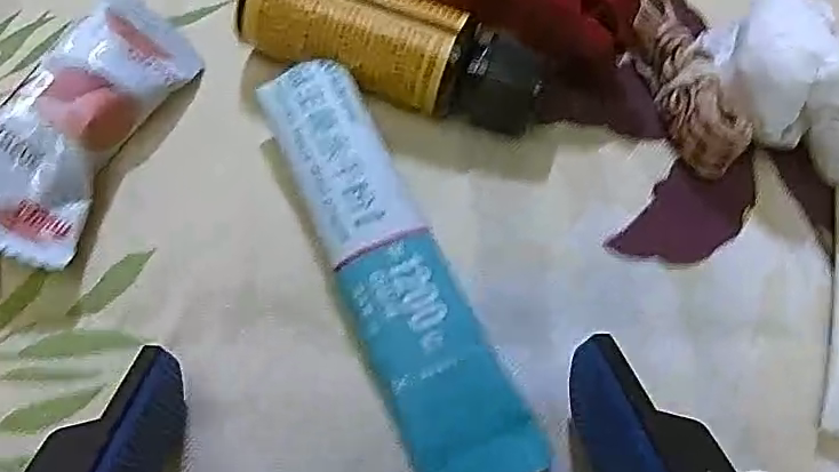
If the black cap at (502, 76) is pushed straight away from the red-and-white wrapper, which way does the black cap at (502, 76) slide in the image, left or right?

right

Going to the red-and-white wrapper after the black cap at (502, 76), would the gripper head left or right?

left

